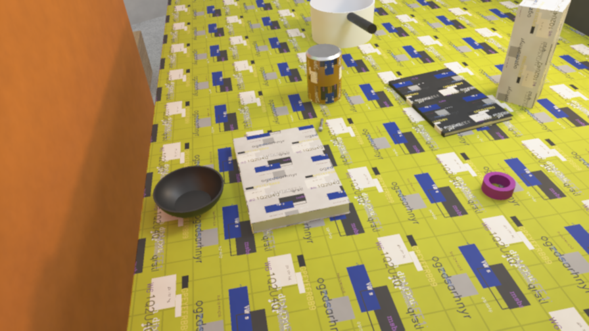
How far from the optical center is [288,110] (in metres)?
0.960

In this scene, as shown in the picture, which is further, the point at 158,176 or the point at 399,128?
the point at 399,128

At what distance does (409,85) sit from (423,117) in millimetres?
119

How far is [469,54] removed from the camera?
1.112m

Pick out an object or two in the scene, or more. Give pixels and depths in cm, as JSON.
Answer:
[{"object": "box", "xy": [531, 50], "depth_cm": 84.8}, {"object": "pot", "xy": [342, 23], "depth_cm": 114.0}, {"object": "book", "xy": [449, 102], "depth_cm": 92.8}]

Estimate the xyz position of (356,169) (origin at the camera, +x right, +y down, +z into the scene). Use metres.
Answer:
(0.109, 0.008, 0.791)

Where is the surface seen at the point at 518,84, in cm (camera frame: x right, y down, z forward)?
(44.8, -16.2, 89.6)

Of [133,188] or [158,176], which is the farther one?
[133,188]

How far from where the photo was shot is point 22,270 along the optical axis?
26.64 inches

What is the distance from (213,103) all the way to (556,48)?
84.6 centimetres

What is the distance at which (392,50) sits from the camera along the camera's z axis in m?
1.156

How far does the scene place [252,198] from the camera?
0.716 meters

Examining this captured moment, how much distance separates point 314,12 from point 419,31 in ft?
0.983

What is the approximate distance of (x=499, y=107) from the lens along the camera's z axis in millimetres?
901

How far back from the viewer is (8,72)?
73.1 cm

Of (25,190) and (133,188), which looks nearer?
(25,190)

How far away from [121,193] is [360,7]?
33.24 inches

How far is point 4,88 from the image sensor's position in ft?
2.324
